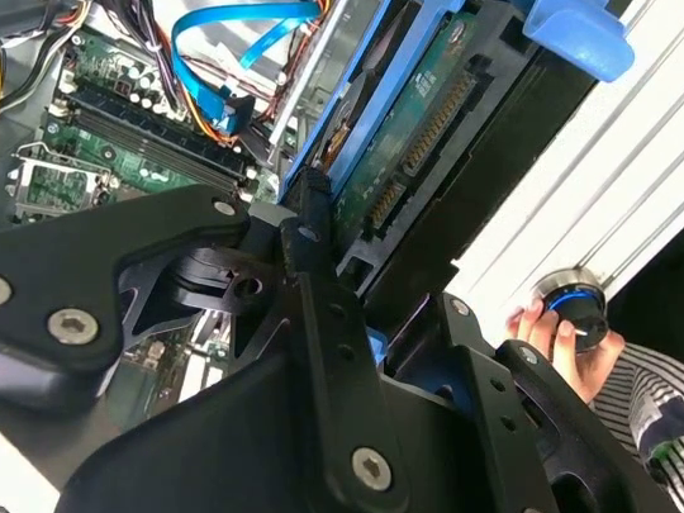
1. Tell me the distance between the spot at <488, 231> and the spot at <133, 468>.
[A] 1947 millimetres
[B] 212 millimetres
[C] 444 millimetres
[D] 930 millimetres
[C] 444 millimetres
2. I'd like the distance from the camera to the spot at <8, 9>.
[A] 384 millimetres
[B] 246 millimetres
[B] 246 millimetres
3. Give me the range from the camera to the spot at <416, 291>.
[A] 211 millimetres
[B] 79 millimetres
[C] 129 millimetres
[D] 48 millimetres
[C] 129 millimetres
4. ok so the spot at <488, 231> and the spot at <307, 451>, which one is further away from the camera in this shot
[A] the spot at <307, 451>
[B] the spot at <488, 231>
[B] the spot at <488, 231>
